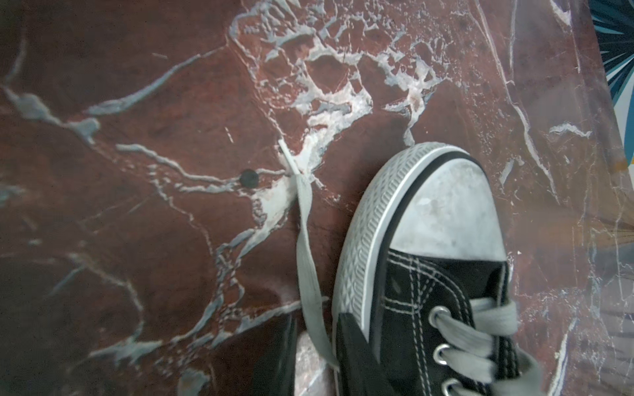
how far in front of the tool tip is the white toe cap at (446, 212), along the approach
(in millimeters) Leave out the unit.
27
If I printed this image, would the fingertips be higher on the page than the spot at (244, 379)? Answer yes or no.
Yes.
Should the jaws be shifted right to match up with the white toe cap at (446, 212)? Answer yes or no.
Yes.
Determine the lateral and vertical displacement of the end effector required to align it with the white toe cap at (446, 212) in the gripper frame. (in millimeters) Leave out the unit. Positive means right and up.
(61, 35)
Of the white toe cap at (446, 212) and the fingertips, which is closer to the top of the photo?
The white toe cap at (446, 212).
